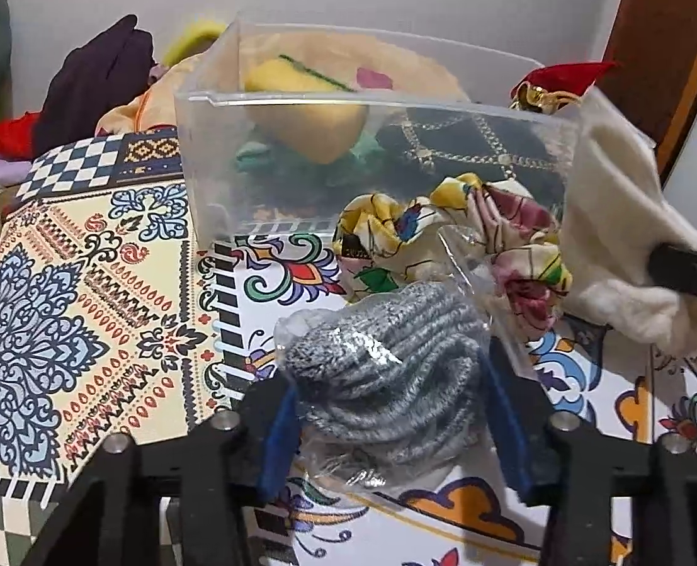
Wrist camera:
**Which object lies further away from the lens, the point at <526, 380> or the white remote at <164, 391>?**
I'd need a view that shows the white remote, and this one doesn't.

**Does the photo show a crumpled floral cloth? Return a boolean.**
true

**The point at <297, 113> closer than the point at <475, 153>? Return a boolean.**
true

**Need the closer of the point at <107, 224> and the point at <170, 458> to the camera.**
When the point at <107, 224> and the point at <170, 458> are compared by distance to the camera, the closer is the point at <170, 458>.

**Does this frame include the pouch? Return a boolean.**
true

